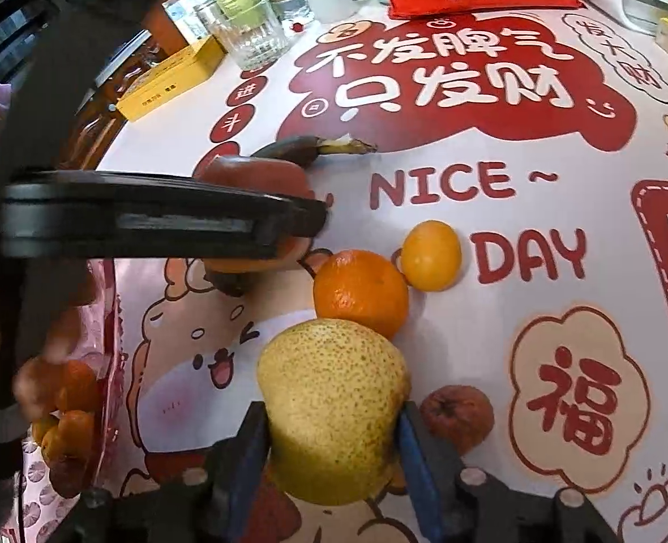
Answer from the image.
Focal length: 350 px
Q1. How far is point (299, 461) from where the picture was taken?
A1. Roughly 9.8 cm

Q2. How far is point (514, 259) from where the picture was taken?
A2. Roughly 16.9 cm

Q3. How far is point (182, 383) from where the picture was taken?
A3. Roughly 20.1 cm

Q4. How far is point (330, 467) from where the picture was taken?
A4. Roughly 9.5 cm

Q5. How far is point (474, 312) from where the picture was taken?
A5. Roughly 16.3 cm

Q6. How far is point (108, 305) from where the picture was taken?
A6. Roughly 15.5 cm

